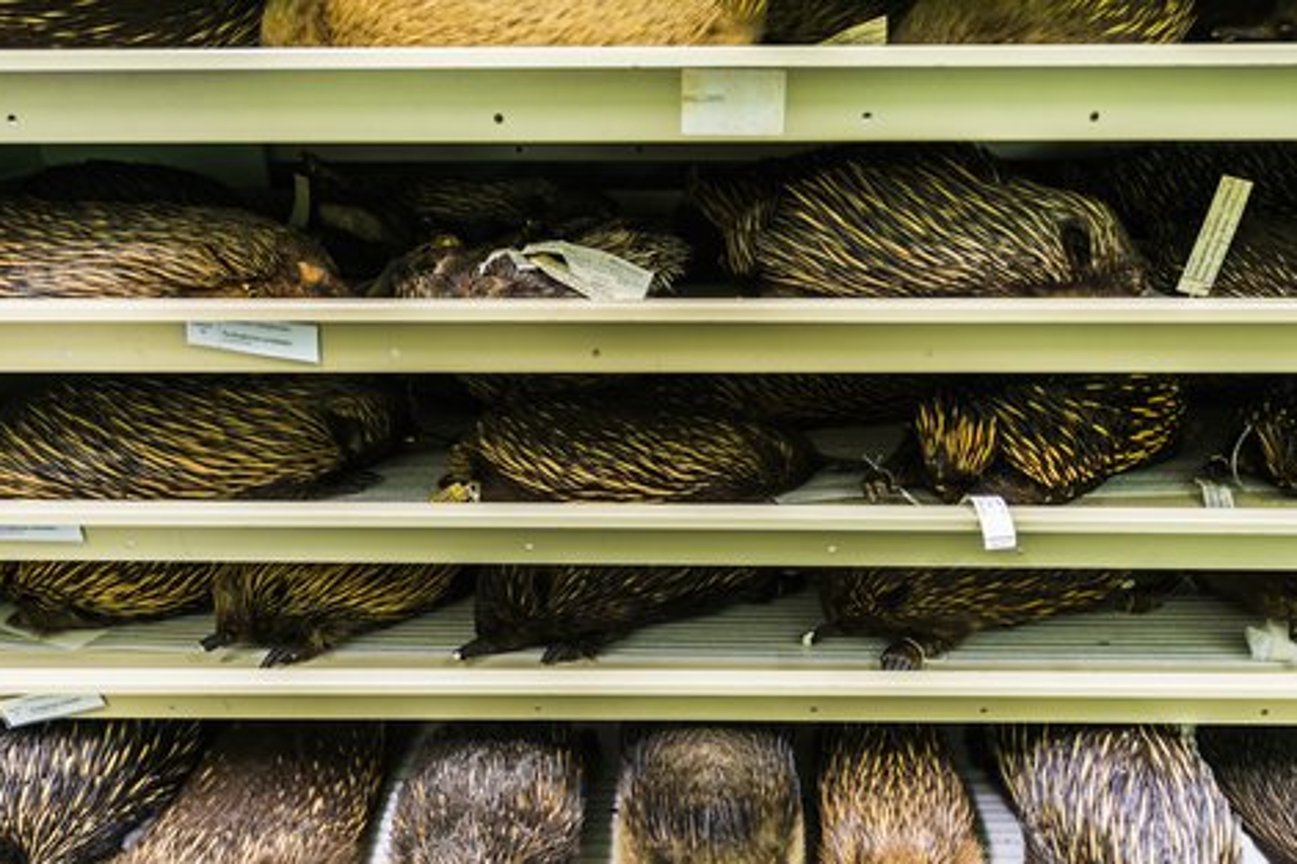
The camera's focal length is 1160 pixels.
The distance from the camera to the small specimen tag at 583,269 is 85 cm.
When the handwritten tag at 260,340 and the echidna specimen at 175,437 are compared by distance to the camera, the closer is the handwritten tag.
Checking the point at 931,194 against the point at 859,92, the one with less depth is the point at 859,92.
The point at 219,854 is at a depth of 99 cm.
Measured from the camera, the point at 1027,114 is 74 cm away.
